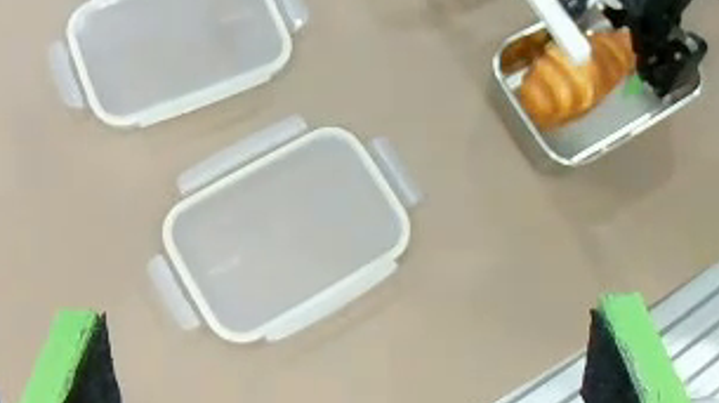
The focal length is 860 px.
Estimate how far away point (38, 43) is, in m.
0.745
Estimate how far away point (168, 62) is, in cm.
74.6
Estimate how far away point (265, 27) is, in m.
0.768
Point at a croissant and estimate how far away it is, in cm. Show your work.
Position in the image: (557, 93)
Edges: (551, 43), (600, 101)
Size in the image = √((600 - 551)² + (101 - 43)²) = 76 px
Physical size ≈ 6.8 cm
Depth = focal length · physical size / size in the image = 860 · 6.8 / 76 = 76.9 cm
